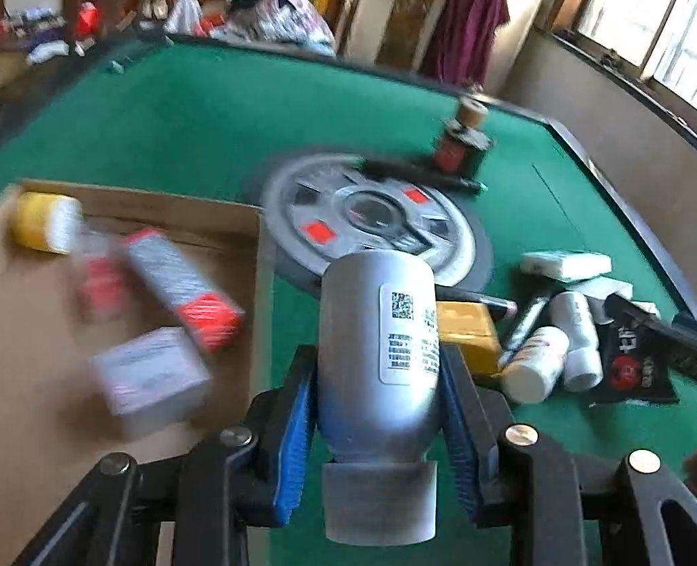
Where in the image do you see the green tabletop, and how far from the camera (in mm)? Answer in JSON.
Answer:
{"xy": [162, 130], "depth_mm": 382}

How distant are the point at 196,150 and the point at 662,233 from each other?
1.324 meters

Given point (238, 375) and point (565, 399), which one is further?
point (565, 399)

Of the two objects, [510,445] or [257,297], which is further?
[257,297]

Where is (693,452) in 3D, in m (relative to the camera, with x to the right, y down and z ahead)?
(0.295, 0.159, 0.247)

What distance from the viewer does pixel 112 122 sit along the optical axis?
373mm

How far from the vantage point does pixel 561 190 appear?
51.4 centimetres

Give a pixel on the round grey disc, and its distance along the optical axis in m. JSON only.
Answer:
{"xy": [373, 227], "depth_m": 0.352}

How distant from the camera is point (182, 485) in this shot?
65mm

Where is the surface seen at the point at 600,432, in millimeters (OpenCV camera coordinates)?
(182, 115, 252)

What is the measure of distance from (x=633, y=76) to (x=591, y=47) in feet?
1.082

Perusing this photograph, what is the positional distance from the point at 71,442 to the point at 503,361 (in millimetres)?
271

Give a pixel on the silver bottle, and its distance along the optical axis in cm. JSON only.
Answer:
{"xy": [378, 343], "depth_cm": 9.8}

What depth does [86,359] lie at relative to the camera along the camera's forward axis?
20.1cm

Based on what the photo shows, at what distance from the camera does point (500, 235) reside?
39.3cm

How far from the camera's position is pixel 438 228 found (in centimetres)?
37.2

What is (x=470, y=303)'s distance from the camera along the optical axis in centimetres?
27.7

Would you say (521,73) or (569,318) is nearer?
(569,318)

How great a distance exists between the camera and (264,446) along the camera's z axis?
0.080 m

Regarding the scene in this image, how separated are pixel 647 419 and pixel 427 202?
291 mm
